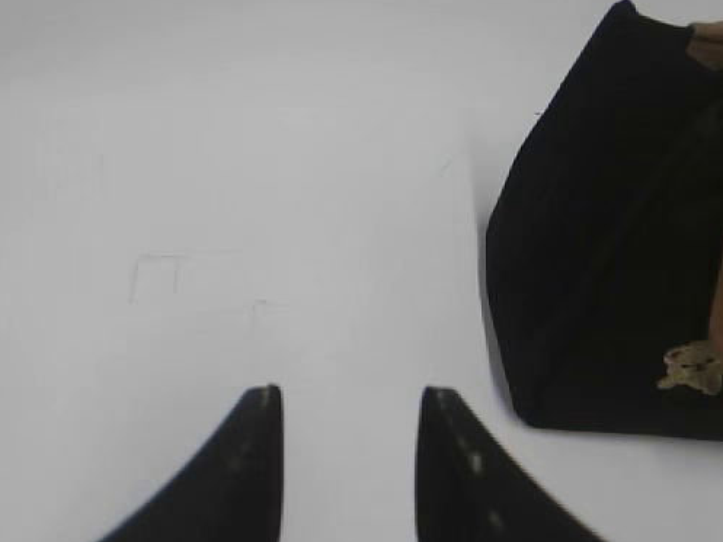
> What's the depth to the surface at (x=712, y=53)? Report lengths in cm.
33.3 cm or so.
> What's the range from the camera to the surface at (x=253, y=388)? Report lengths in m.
The surface at (x=253, y=388) sits about 0.410 m away.
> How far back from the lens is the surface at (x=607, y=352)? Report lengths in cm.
It's 35.7 cm away.
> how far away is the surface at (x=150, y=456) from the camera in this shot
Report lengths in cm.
That's 38.6 cm.
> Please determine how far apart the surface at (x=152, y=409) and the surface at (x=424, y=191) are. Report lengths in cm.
~25.3 cm
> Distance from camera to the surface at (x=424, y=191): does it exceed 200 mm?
Yes
